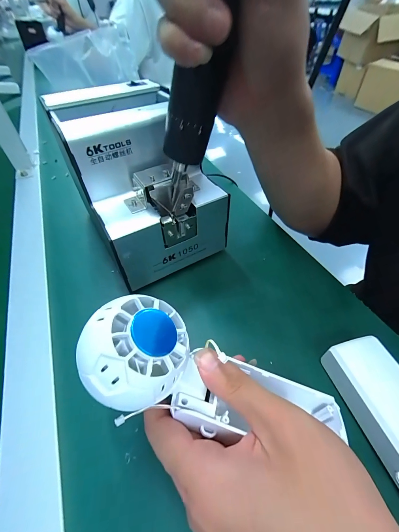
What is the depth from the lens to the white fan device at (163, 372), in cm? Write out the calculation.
Opposite edges: (104, 304), (348, 443)
Actual size across the line of sight ≈ 17.2 cm
Size in the image = √((348 − 104)² + (443 − 304)²) = 281 px
Focal length ≈ 240 px
Distance from the camera = focal length × actual size ÷ size in the image = 240 × 17.2 ÷ 281 = 14.7 cm
